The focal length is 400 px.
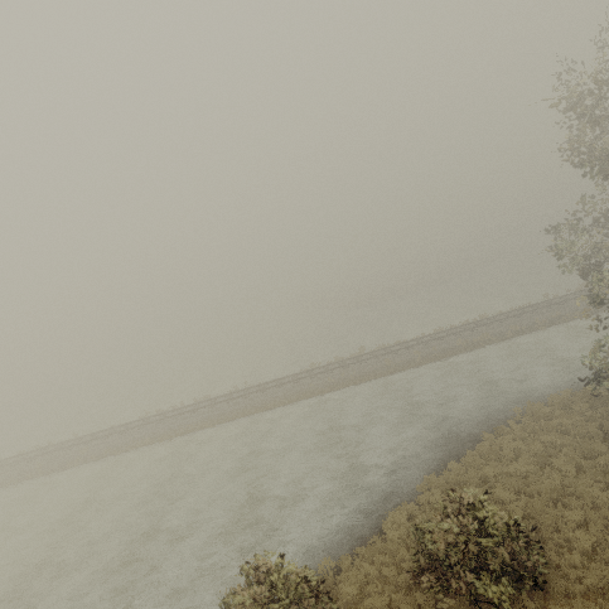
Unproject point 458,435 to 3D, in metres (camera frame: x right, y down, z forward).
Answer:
(7.66, 6.64, 19.79)

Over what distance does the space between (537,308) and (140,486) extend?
34.0 meters

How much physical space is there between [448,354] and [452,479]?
1678 centimetres

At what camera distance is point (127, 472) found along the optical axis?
26.2 m

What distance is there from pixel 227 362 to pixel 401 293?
32.3m

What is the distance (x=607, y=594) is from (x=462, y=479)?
6098 mm

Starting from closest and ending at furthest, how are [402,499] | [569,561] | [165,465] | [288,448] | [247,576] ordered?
[247,576] → [569,561] → [402,499] → [288,448] → [165,465]

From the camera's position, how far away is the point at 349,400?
92.8 feet

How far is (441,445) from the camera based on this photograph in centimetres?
1926

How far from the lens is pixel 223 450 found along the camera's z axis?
2555 centimetres

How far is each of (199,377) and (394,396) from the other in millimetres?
28039

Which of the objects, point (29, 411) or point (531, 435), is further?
point (29, 411)

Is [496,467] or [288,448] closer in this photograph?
[496,467]

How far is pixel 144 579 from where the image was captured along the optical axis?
15.4m

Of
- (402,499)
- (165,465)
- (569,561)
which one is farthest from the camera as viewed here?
(165,465)

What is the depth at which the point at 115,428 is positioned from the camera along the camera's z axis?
32709mm

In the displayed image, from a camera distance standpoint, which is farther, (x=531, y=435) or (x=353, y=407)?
(x=353, y=407)

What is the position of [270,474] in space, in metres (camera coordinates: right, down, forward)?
(-1.82, 9.20, 21.01)

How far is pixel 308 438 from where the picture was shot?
24108 millimetres

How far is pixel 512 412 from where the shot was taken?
67.6ft

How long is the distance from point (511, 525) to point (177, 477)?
19303 millimetres
